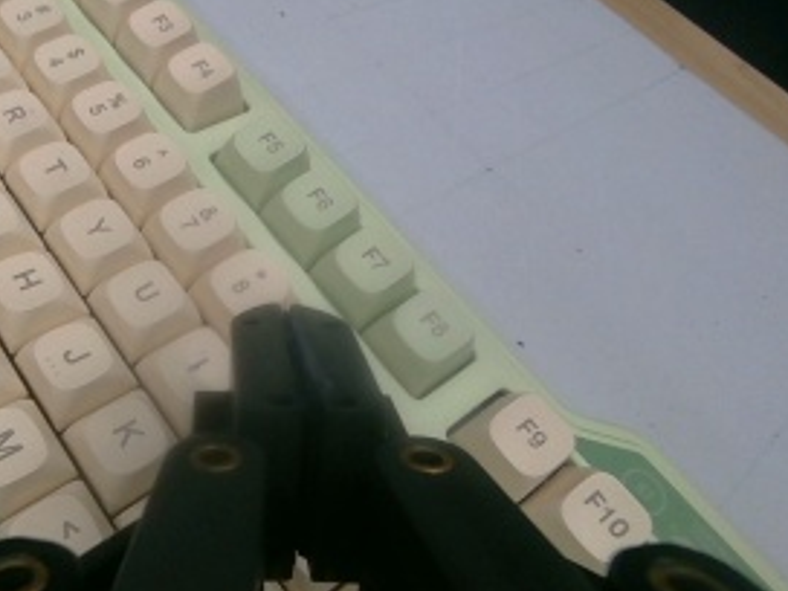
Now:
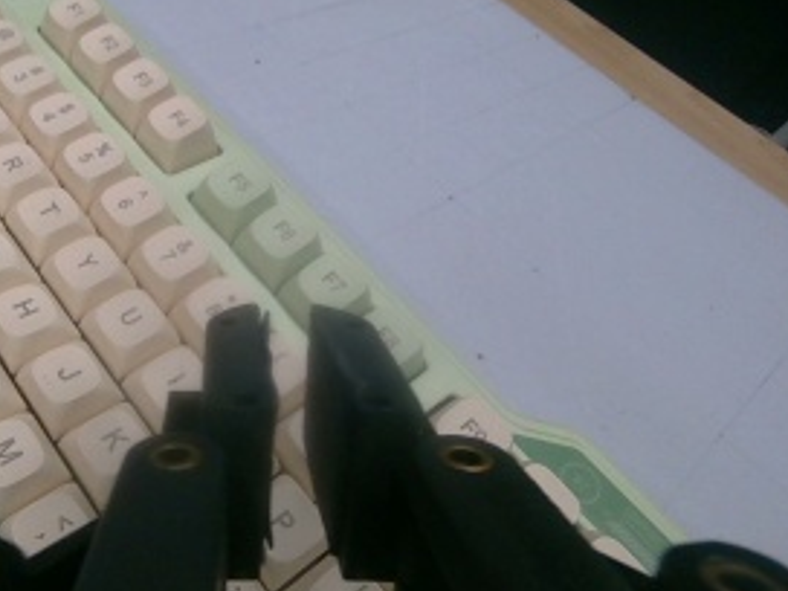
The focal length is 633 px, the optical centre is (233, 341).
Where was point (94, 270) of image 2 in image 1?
[105, 238]
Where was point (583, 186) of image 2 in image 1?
[630, 161]
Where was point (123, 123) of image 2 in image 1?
[138, 71]
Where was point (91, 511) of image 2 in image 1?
[99, 514]
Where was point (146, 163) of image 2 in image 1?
[164, 118]
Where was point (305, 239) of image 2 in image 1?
[344, 209]
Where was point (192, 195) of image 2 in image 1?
[216, 156]
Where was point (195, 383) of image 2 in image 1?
[222, 376]
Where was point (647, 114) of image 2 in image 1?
[697, 85]
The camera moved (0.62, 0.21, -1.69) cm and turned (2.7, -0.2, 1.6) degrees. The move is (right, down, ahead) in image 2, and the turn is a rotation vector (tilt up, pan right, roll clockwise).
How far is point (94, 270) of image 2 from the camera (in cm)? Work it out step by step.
Same point in image 1: (105, 238)
Lens distortion: small
With the camera's turn undone = (105, 238) rotated by (-2.7, 0.2, -1.6) degrees = (106, 272)
Parallax in x = 106 - 94 = 12 px
Pixels from centre = 106 - 233 = -127 px
Depth = (focal length * move right - pixels from centre * move ahead) / parallax = (633 * 0.62 - (-127) * (-1.69)) / 12 = (392.46 - 214.63) / 12 = 177.83 / 12 = 14.8 cm
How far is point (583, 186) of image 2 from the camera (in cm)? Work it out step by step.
Same point in image 1: (630, 161)
Lens distortion: small
With the camera's turn undone = (630, 161) rotated by (-2.7, 0.2, -1.6) degrees = (623, 182)
Parallax in x = 623 - 583 = 40 px
Pixels from centre = 623 - 233 = 390 px
Depth = (focal length * move right - pixels from centre * move ahead) / parallax = (633 * 0.62 - 390 * (-1.69)) / 40 = (392.46 - (-659.1)) / 40 = 1051.56 / 40 = 26.3 cm
